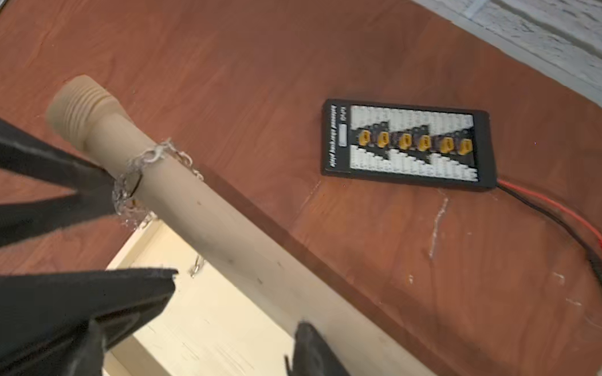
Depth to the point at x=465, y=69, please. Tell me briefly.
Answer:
Looks like 42.6 cm.
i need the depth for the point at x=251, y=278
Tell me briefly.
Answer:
11.7 cm.
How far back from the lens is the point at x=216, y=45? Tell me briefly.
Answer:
It's 38.9 cm away.
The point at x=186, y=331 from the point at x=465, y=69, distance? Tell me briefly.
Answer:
roughly 35.4 cm
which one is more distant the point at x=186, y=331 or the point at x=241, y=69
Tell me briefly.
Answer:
Farther: the point at x=241, y=69
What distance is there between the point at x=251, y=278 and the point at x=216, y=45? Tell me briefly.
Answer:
Straight line: 32.7 cm.
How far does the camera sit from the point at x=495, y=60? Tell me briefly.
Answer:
Its depth is about 43.3 cm.
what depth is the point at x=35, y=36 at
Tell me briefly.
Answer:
35.7 cm, roughly.
